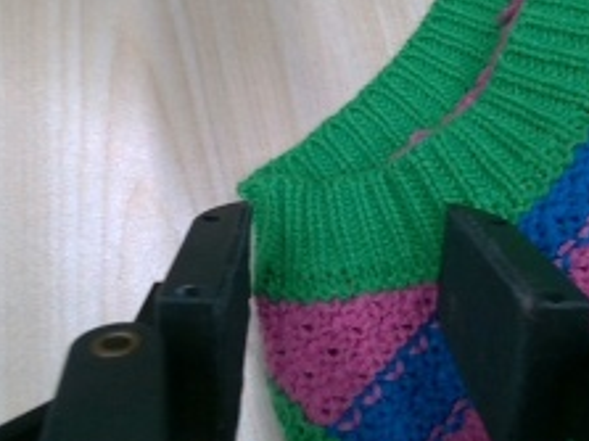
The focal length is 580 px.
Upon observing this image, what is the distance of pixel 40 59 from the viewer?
14.6 cm

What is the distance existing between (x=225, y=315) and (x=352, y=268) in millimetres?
34

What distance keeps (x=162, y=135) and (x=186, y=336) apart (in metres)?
0.08

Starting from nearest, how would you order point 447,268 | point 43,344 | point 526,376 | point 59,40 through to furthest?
point 526,376 → point 447,268 → point 43,344 → point 59,40

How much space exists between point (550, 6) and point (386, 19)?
0.04 meters

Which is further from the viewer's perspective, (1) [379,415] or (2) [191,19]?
(2) [191,19]

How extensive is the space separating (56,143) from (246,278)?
77mm

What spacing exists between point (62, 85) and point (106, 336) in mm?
97

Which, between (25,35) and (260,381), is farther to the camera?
(25,35)

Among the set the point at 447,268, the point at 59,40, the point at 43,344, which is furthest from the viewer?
the point at 59,40

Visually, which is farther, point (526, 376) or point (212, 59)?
point (212, 59)

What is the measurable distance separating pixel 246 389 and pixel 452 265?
4.3 centimetres

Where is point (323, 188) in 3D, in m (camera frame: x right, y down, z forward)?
(0.005, -0.006, 0.105)

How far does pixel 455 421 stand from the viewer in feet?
0.30

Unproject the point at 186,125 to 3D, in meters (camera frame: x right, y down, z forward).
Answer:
(-0.026, -0.023, 0.135)

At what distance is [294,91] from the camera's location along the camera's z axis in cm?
13.5

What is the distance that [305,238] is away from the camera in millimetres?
102

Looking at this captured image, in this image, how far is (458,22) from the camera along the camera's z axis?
0.12 m

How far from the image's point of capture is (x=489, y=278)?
7.6 centimetres

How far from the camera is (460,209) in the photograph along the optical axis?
0.302ft

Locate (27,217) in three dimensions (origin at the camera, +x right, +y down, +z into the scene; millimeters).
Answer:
(-63, -1, 134)

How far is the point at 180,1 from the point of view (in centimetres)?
14.5

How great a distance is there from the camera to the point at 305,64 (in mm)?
136
